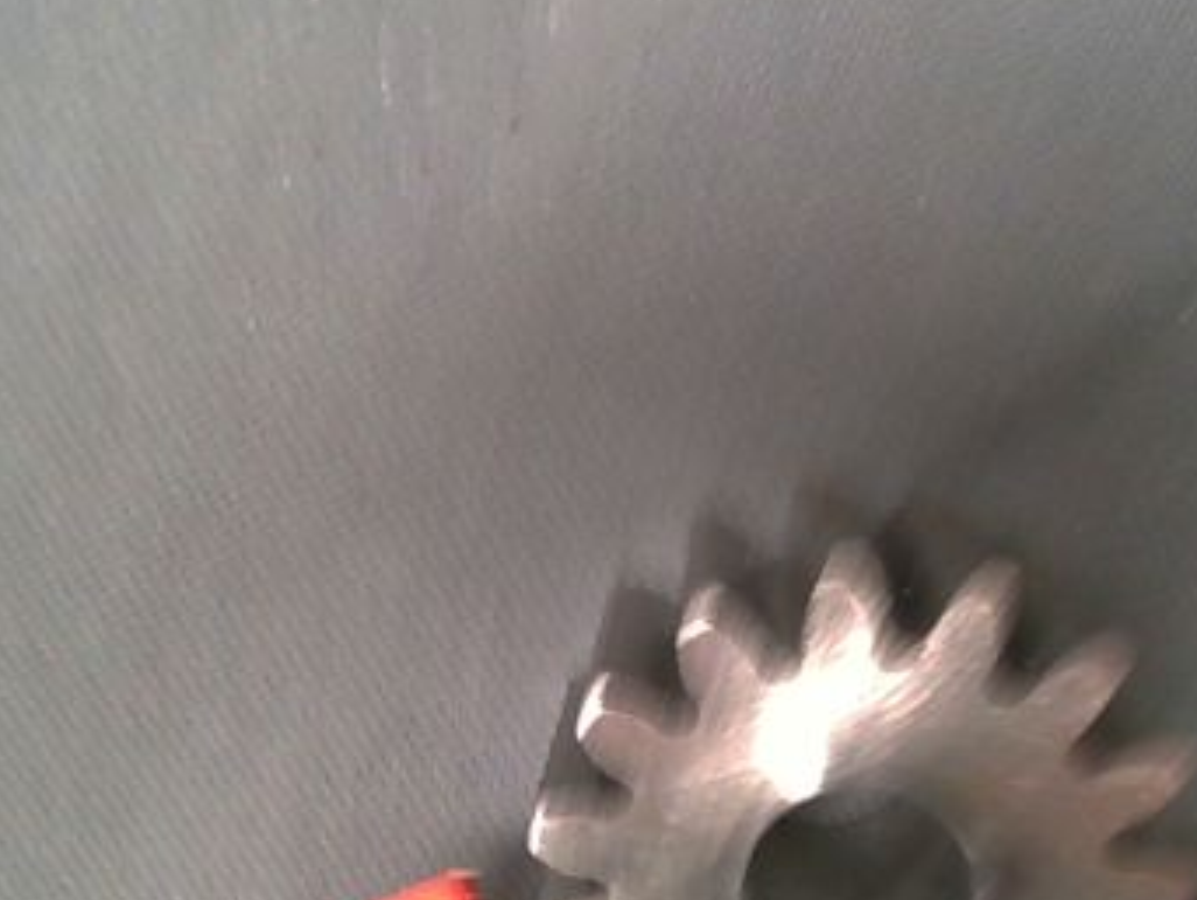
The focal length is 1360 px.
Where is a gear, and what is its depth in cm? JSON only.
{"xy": [852, 712], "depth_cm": 8.4}
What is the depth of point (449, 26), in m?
0.092
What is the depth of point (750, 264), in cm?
9.7
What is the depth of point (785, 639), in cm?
10.2
